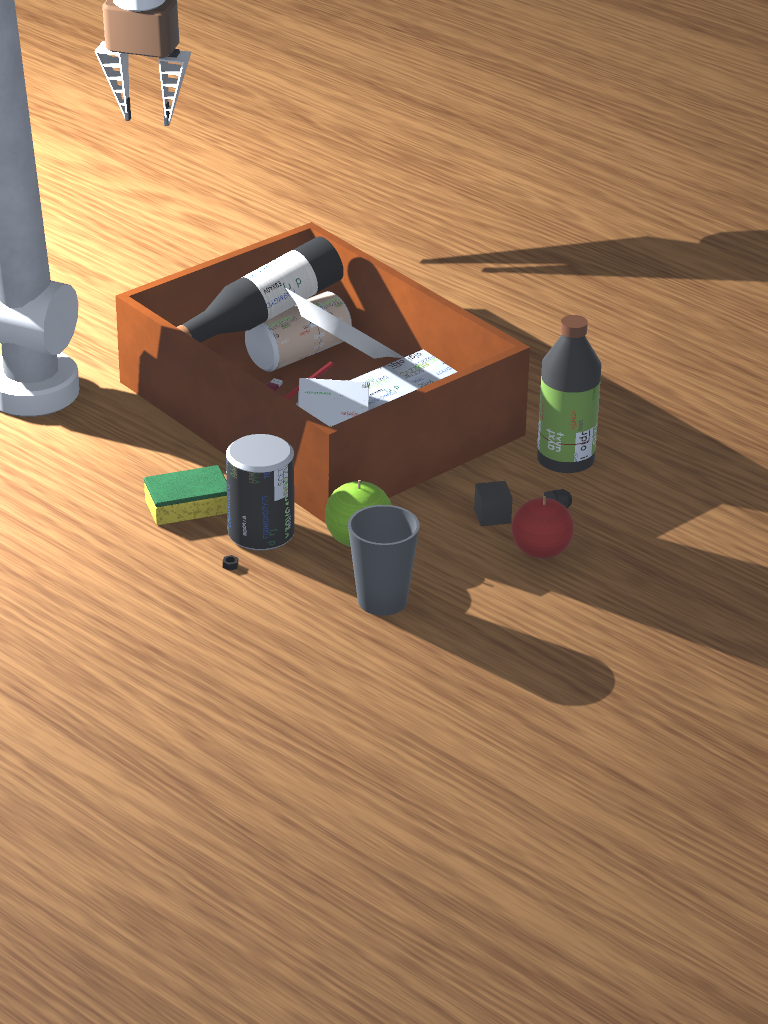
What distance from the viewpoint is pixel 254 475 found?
107.35 inches

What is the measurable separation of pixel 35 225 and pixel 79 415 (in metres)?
0.247

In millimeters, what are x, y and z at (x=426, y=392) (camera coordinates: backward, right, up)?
(-2839, 48, 134)

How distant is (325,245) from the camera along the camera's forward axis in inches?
121.00

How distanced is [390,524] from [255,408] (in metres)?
0.260

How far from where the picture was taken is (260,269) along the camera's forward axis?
305.0 centimetres

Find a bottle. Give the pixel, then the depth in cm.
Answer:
(569,400), 287.0 cm

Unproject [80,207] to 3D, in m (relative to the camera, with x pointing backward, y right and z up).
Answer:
(-3.461, -0.414, 0.416)

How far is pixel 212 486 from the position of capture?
2835 mm

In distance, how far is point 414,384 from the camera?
9.688 ft

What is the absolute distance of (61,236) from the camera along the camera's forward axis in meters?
3.390

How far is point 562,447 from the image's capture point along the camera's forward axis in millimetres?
2906

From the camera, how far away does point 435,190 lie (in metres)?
3.518

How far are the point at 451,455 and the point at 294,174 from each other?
78.2cm

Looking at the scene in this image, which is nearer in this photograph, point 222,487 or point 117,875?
point 117,875

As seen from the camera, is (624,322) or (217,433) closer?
(217,433)

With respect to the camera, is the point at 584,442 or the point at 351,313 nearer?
the point at 584,442

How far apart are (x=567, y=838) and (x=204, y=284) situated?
98.4cm
